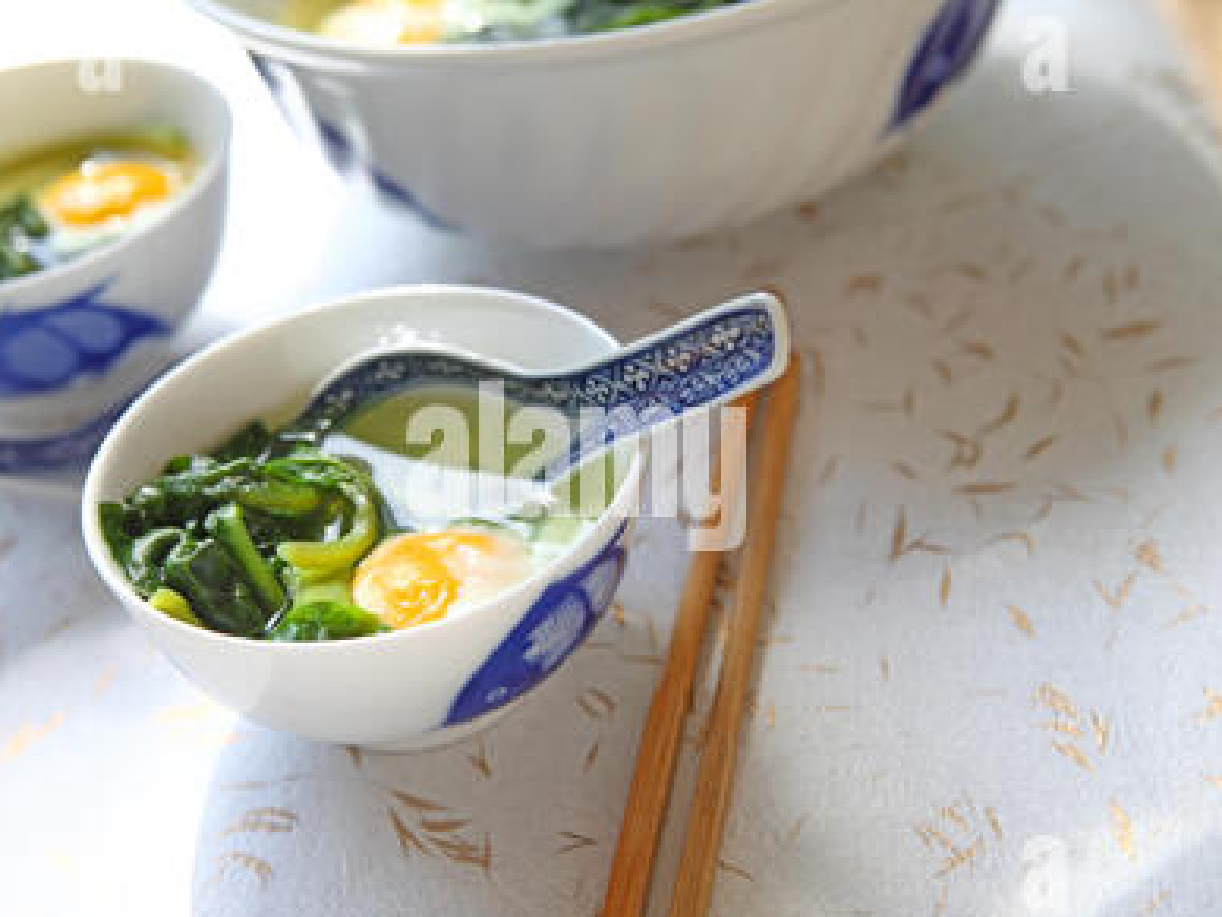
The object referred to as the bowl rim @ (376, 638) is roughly 11.2 centimeters long.
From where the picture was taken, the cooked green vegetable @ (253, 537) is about 49.5 centimeters away.
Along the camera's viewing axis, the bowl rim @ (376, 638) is 44.6 centimeters out.
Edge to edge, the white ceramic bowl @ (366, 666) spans 10.8 centimeters.
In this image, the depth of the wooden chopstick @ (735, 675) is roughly 49.8 centimeters.
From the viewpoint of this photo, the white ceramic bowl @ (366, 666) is 45.0 centimeters away.
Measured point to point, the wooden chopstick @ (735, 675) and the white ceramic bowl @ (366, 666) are 8.8 centimeters apart.
